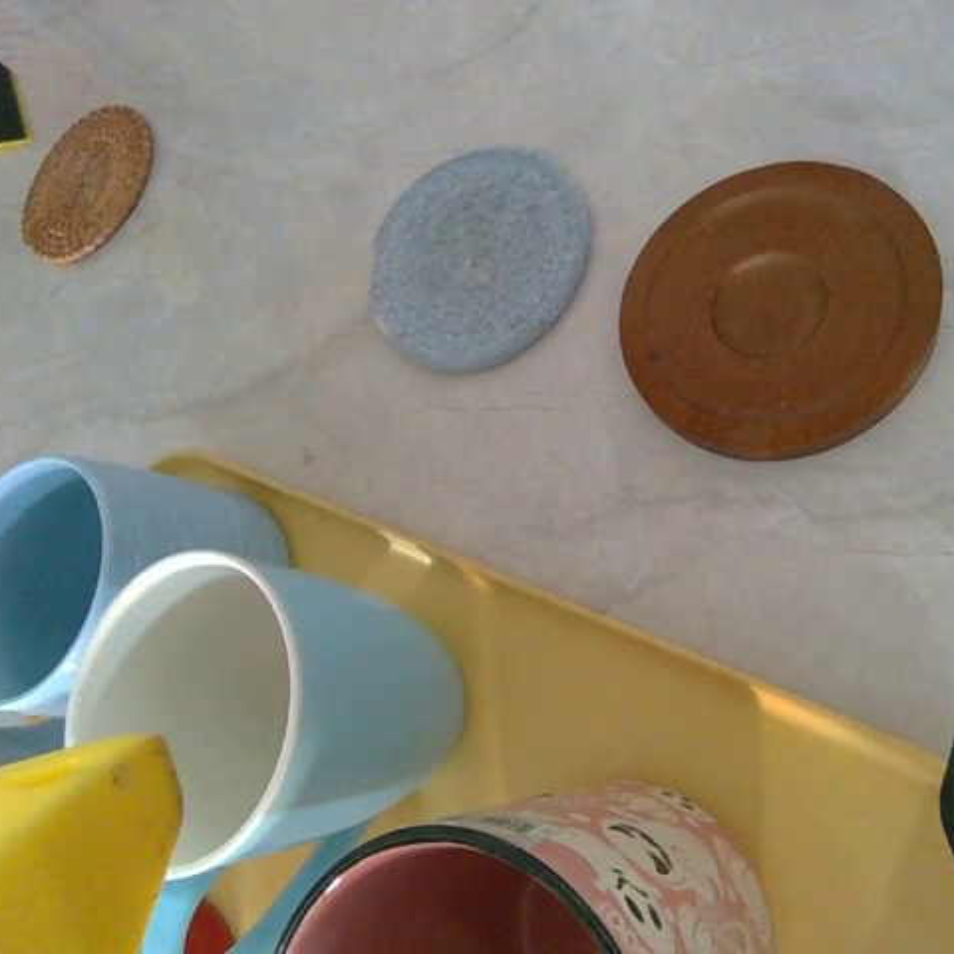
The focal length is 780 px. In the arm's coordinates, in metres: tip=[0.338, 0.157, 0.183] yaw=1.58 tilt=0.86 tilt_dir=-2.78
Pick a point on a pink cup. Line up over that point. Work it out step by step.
Pink cup: pixel (579, 875)
Going straight down, the gripper lands at: (759, 757)
Offset right in the image ≈ -0.019 m
Offset up in the image ≈ -0.019 m
Image right, in the arm's axes = (cos(yaw), sin(yaw)) = (cos(1.58), sin(1.58)) = (-0.009, 1.000)
Image up, in the arm's axes = (-sin(yaw), cos(yaw)) = (-1.000, -0.009)
Move = offset right × image right + offset up × image up = -0.019 × (-0.009, 1.000) + (-0.019) × (-1.000, -0.009) = (0.019, -0.019) m
New position = tip + move = (0.338, 0.157) + (0.019, -0.019) = (0.357, 0.138) m
Length of the move = √(0.019² + (-0.019)²) = 0.027 m
Lined up before moving (within 0.02 m)? 0.027 ≥ 0.02, so no
